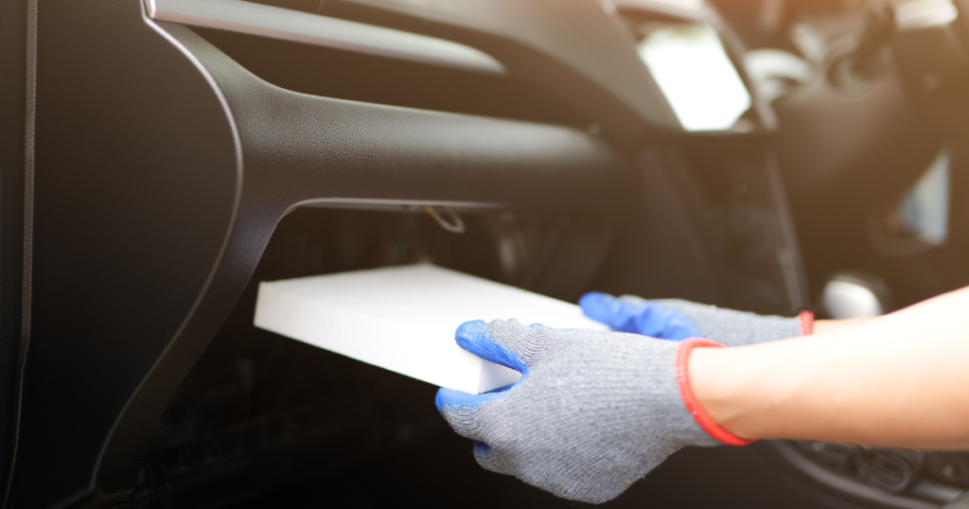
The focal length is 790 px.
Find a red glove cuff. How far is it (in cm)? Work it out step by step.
Position in the image: (693, 399)
Edges: (682, 342), (725, 443)
Apparent size = sqrt((725 - 682)^2 + (443 - 342)^2) = 110 px
Real size ≈ 6.5 cm
Distance from the camera = focal length * real size / apparent size = 790 * 6.5 / 110 = 46.7 cm
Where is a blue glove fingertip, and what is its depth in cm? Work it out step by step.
Position in the image: (486, 346)
Edges: (457, 327), (525, 370)
Apparent size = sqrt((525 - 457)^2 + (370 - 327)^2) = 80 px
Real size ≈ 5.2 cm
Distance from the camera = focal length * real size / apparent size = 790 * 5.2 / 80 = 51.4 cm
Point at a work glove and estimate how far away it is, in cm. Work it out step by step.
Position in the image: (578, 407)
Edges: (439, 395), (748, 442)
Apparent size = sqrt((748 - 439)^2 + (442 - 395)^2) = 313 px
Real size ≈ 19.8 cm
Distance from the camera = focal length * real size / apparent size = 790 * 19.8 / 313 = 50.0 cm
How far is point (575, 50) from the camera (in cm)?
72.8
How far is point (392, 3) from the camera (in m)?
0.596
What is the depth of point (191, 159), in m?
0.465
